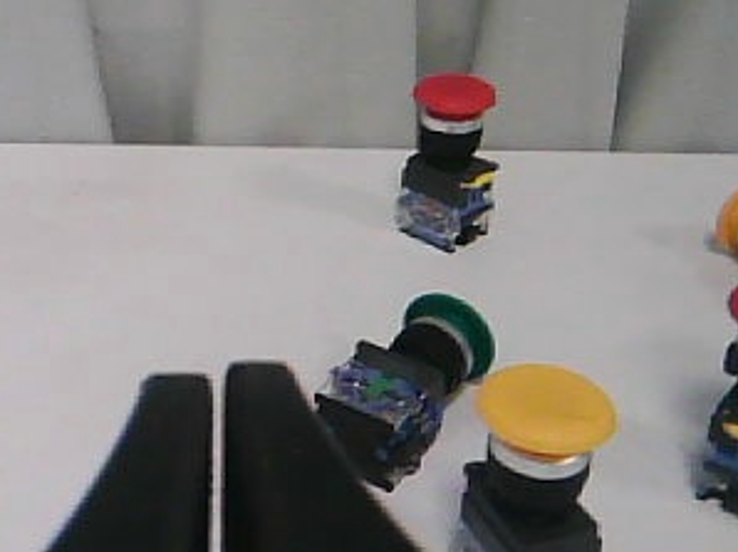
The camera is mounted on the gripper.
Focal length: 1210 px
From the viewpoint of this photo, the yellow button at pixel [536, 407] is 0.340 m away.
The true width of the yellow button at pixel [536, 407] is 0.036 m.
